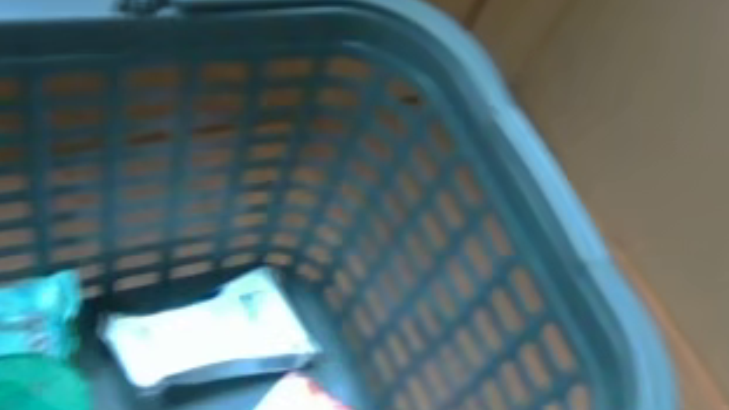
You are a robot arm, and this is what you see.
| closest between the spot at (629, 169) and the spot at (385, 104) | spot at (385, 104) |
| the spot at (352, 165) distance from lens (cm) | 49.4 |
| measured distance the spot at (723, 155) to the spot at (629, 169) (cm) | 11.5 |
| 3D distance between the spot at (352, 165) and the spot at (385, 104) (cm) | 5.7 |
| sensor-to-spot at (723, 155) distance (cm) | 63.8 |
